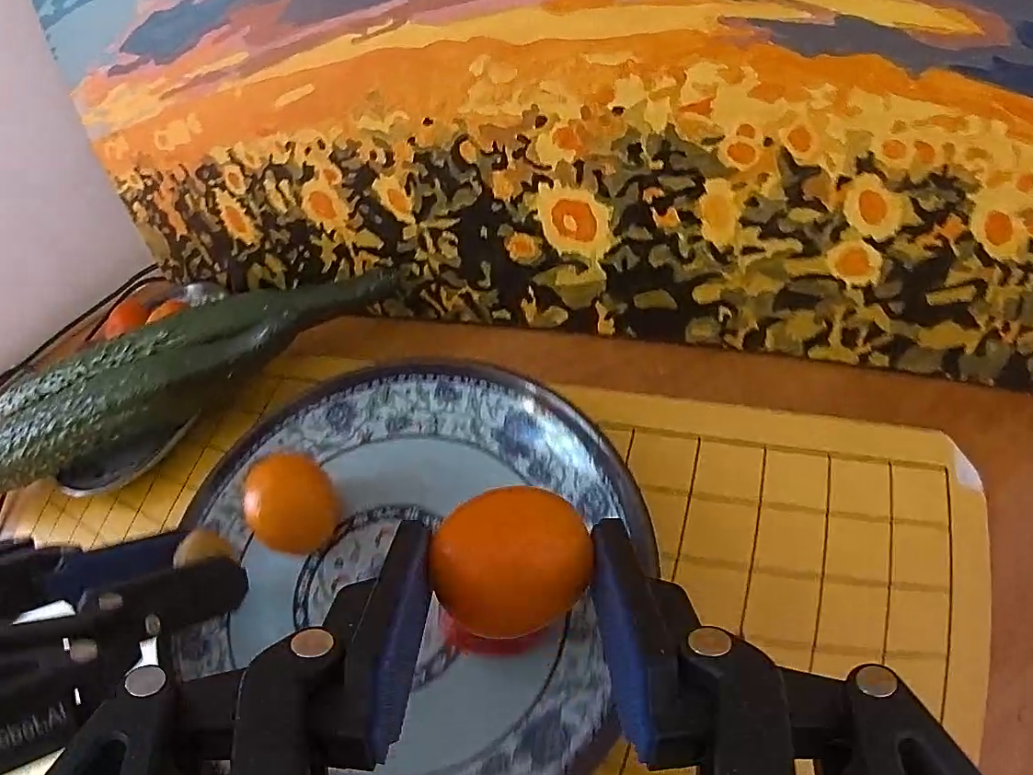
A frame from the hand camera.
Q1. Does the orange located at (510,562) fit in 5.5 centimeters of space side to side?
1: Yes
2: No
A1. 1

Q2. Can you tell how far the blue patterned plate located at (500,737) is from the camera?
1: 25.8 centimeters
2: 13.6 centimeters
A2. 2

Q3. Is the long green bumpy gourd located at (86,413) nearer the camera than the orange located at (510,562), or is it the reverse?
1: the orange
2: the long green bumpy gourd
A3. 1

